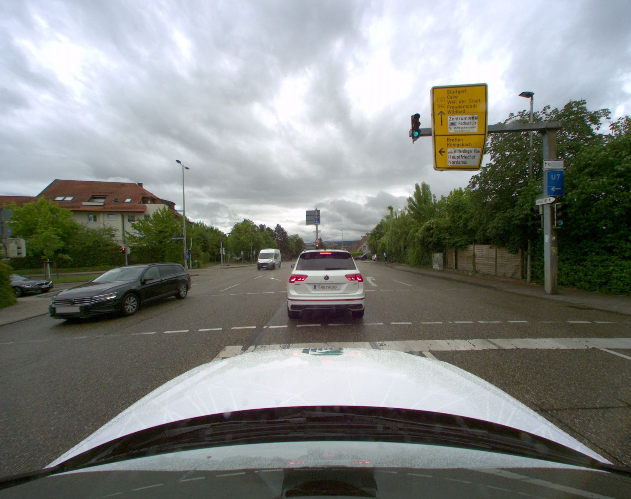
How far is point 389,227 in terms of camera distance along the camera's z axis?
4043 centimetres

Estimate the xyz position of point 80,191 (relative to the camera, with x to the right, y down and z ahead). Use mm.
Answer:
(-37689, -9050, 41148)

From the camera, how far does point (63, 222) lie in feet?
106

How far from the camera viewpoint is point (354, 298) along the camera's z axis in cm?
536

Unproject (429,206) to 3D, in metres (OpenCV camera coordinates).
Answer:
(10.30, -3.86, 22.65)

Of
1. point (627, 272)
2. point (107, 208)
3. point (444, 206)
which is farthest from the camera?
point (107, 208)

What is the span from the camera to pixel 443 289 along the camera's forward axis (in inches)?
420

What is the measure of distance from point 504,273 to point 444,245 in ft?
21.2

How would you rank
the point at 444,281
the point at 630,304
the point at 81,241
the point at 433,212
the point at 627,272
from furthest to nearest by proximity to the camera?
the point at 81,241 > the point at 433,212 > the point at 444,281 > the point at 627,272 > the point at 630,304

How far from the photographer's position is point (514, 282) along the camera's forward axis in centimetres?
1213

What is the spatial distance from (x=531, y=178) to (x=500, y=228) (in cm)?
251

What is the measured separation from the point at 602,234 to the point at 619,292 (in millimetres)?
1965

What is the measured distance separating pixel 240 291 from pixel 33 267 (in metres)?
38.0

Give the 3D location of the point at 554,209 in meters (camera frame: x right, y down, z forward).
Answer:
(8.62, -1.40, 8.96)

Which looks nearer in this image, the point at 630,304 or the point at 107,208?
the point at 630,304

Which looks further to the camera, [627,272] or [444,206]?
[444,206]

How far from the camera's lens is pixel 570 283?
33.1 feet

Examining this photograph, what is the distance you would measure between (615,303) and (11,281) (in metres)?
22.2

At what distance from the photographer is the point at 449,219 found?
18041 millimetres

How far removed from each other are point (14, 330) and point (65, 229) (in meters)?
36.4

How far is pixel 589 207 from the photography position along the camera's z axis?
8.50 m

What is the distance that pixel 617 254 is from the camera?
835 cm

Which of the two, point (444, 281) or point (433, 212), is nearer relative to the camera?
point (444, 281)
